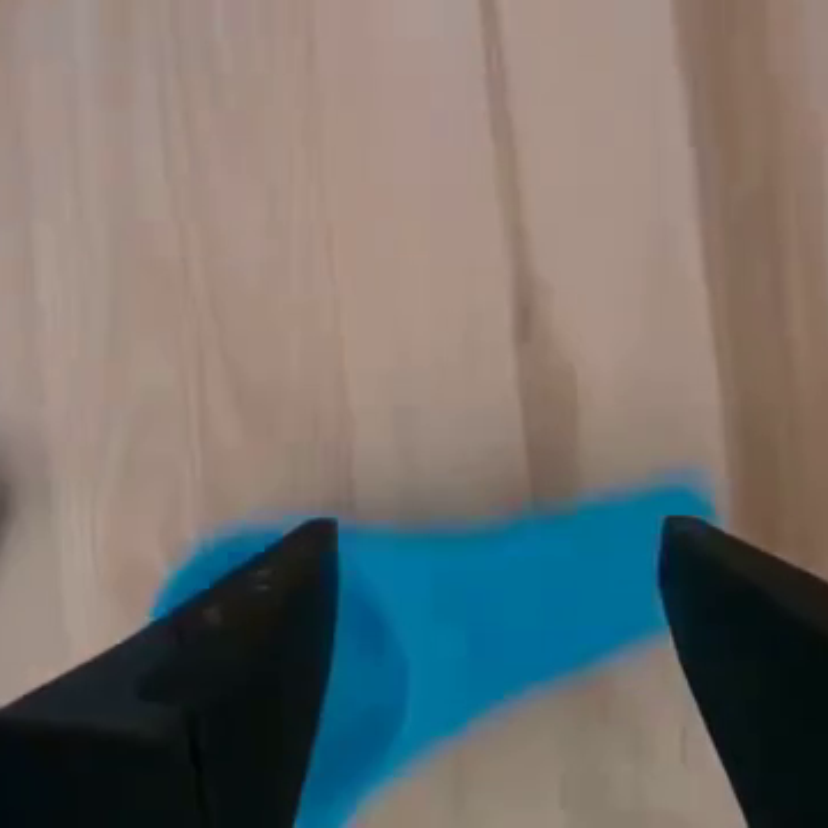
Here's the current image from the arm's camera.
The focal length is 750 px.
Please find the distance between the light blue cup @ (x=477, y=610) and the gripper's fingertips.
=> I estimate 6.8 centimeters.
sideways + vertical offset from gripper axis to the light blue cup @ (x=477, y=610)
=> The gripper should go 0.1 centimeters to the left and 4.5 centimeters down.
